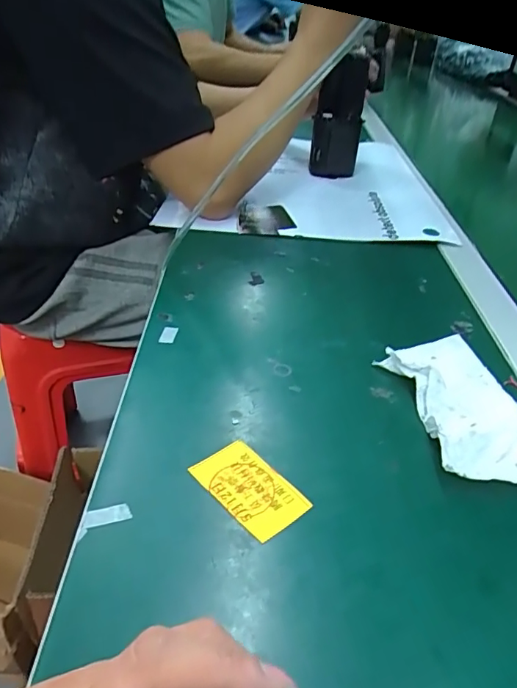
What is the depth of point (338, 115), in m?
0.67
